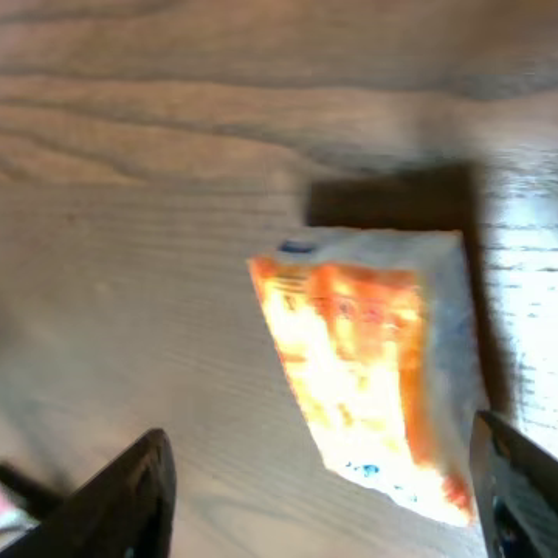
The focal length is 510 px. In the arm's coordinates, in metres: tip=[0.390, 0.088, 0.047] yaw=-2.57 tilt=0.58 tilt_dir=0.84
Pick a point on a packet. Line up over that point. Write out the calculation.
Packet: pixel (361, 289)
Going straight down, the gripper lands at: (382, 362)
Gap right in the picture: about -0.007 m
Gap up in the picture: about 0.017 m
Picture right, in the arm's axes = (cos(yaw), sin(yaw)) = (cos(-2.57), sin(-2.57)) = (-0.841, -0.541)
Picture up, in the arm's axes = (-sin(yaw), cos(yaw)) = (0.541, -0.841)
Move = gap right * picture right + gap up * picture up = -0.007 * (-0.841, -0.541) + 0.017 * (0.541, -0.841) = (0.015, -0.011) m
Goal = tip + move = (0.390, 0.088) + (0.015, -0.011) = (0.405, 0.077) m
Distance to move = sqrt(0.015^2 + (-0.011)^2) = 0.019 m
Lined up already (within 0.02 m)? 0.019 < 0.02, so yes
